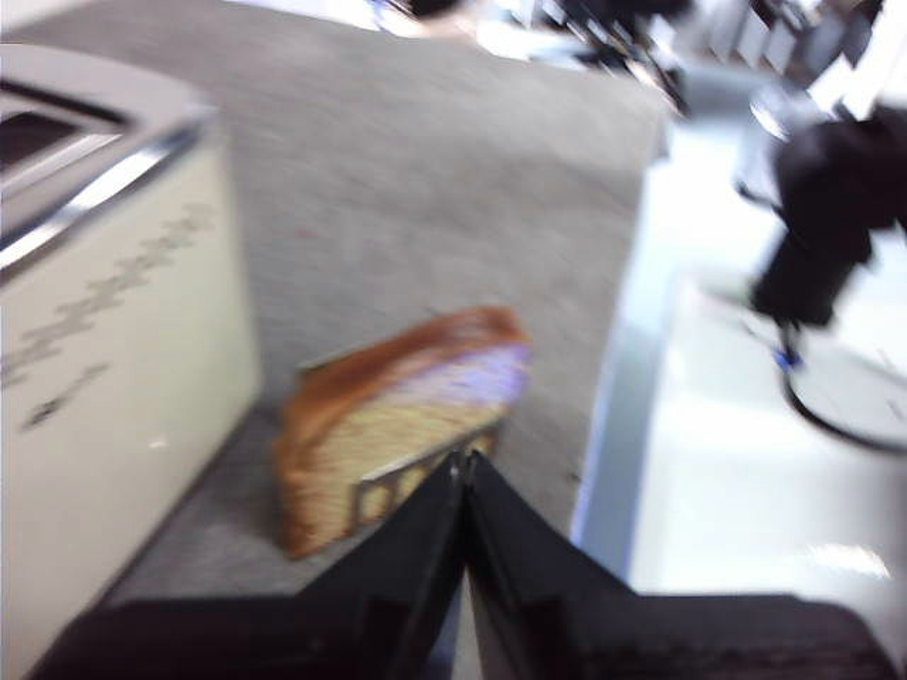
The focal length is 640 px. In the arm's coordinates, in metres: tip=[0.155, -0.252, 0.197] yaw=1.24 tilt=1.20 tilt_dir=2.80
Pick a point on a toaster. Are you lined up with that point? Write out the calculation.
Toaster: pixel (133, 371)
Spot straight below the gripper: below the image
Gap right in the image ≈ -0.126 m
Gap up in the image ≈ 0.097 m
Image right, in the arm's axes = (cos(yaw), sin(yaw)) = (cos(1.24), sin(1.24)) = (0.325, 0.946)
Image up, in the arm's axes = (-sin(yaw), cos(yaw)) = (-0.946, 0.325)
Move = gap right · image right + gap up · image up = -0.126 · (0.325, 0.946) + 0.097 · (-0.946, 0.325) = (-0.133, -0.088) m
Target = tip + move = (0.155, -0.252) + (-0.133, -0.088) = (0.022, -0.340) m
Length of the move = √((-0.133)² + (-0.088)²) = 0.159 m
Lined up (within 0.02 m)? 0.159 ≥ 0.02, so no
